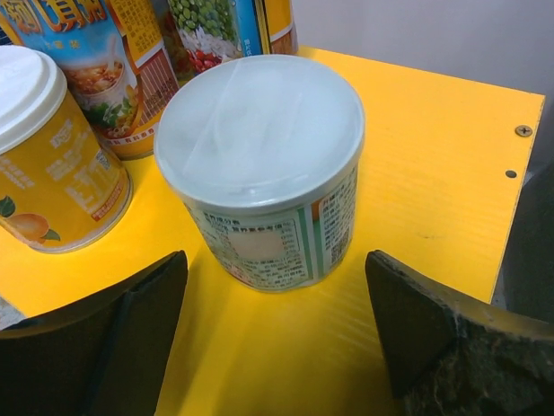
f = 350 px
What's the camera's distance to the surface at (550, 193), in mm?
357 mm
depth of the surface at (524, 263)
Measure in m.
0.357 m
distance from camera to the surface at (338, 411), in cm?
12.2 cm
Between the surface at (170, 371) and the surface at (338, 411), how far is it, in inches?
2.6 in
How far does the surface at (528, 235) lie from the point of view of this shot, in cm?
36.5 cm
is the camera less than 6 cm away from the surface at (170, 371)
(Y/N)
N
